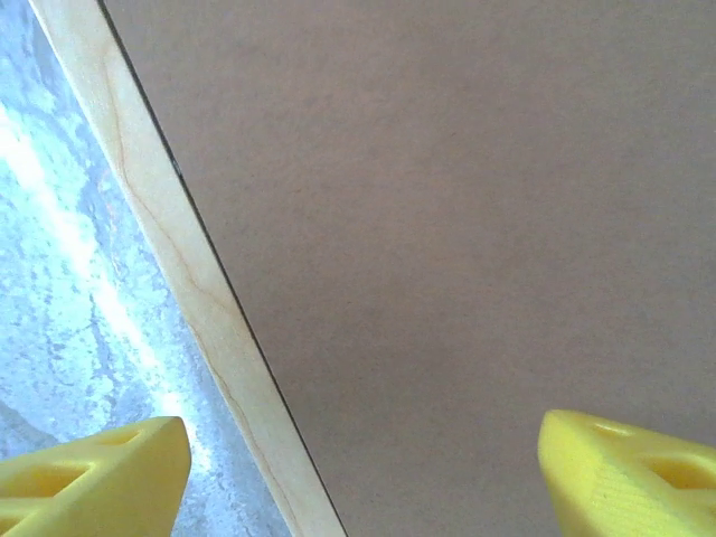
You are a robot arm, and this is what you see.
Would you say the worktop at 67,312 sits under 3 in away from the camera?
no
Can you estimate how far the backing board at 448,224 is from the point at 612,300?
Best guess: 2.7 in.
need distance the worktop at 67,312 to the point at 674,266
They're about 8.1 in apart.
